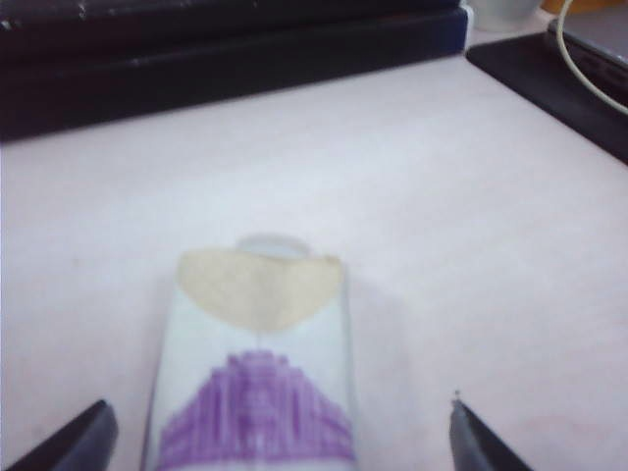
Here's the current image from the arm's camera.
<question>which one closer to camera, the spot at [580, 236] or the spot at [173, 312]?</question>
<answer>spot at [173, 312]</answer>
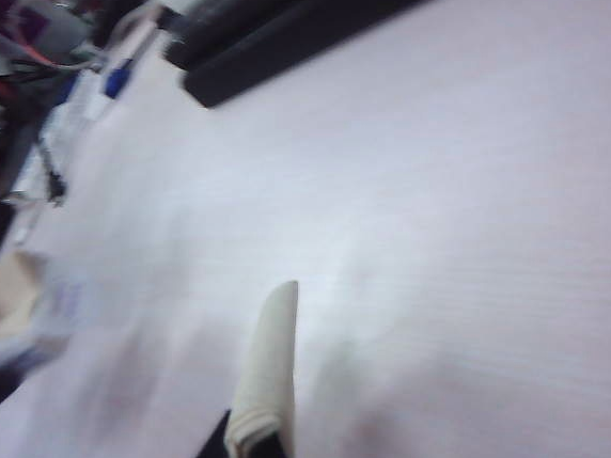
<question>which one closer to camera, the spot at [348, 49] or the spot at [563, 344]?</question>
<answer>spot at [563, 344]</answer>
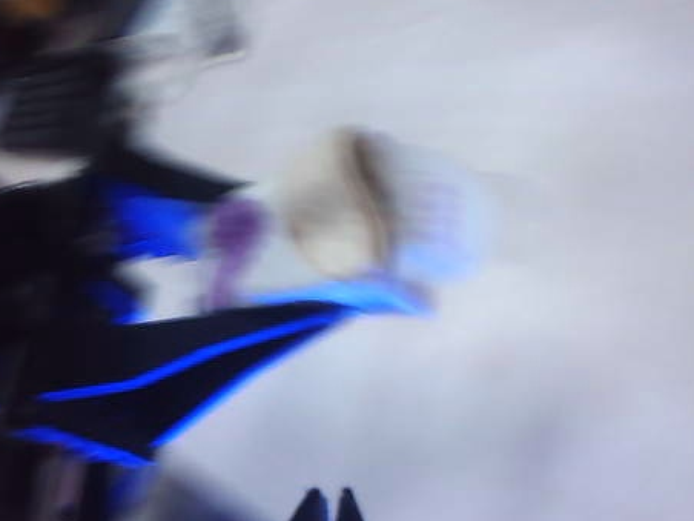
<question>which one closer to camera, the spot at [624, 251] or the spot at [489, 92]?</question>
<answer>spot at [624, 251]</answer>
